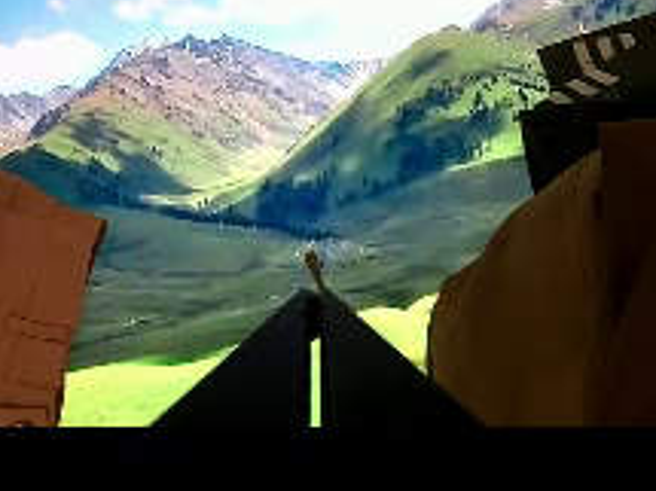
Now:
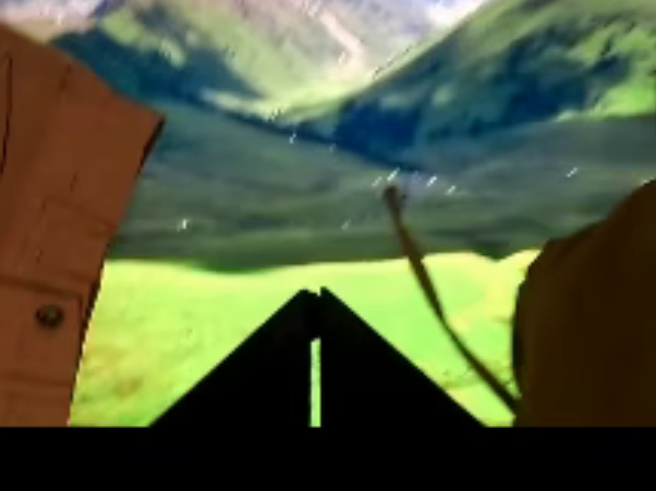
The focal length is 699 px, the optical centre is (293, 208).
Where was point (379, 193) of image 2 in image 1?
[300, 264]
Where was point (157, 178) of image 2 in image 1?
[104, 281]
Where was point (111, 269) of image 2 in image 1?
[71, 377]
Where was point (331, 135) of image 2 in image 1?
[253, 217]
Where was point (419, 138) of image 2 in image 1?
[329, 207]
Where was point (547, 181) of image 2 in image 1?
[441, 229]
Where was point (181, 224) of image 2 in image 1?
[130, 322]
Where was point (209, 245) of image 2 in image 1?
[157, 335]
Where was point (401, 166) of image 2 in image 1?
[316, 235]
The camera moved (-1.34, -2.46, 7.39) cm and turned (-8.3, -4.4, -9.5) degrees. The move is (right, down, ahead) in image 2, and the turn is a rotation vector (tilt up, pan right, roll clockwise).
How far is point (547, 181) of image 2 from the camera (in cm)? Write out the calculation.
Match in image 1: (441, 229)
Lens distortion: small
With the camera's turn undone = (441, 229) rotated by (8.3, 4.4, 9.5) degrees = (501, 157)
Disparity in x = 501 - 547 = -46 px
Pixels from centre = 501 - 293 = 208 px
Depth = (focal length × move right - pixels from centre × move ahead) / disparity = (699 × (-1.34) - 208 × 7.39) / (-46) = (-936.66 - 1537.12) / (-46) = -2473.78 / (-46) = 53.8 cm
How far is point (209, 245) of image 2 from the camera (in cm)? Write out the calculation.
Match in image 1: (157, 335)
Lens distortion: small
With the camera's turn undone = (157, 335) rotated by (8.3, 4.4, 9.5) degrees = (203, 213)
Disparity in y = 213 - 245 = -32 px
Pixels from centre = 213 - 208 = 5 px
Depth = (focal length × move down - pixels from centre × move ahead) / disparity = (699 × (-2.46) - 5 × 7.39) / (-32) = (-1719.54 - 36.95) / (-32) = -1756.49 / (-32) = 54.9 cm
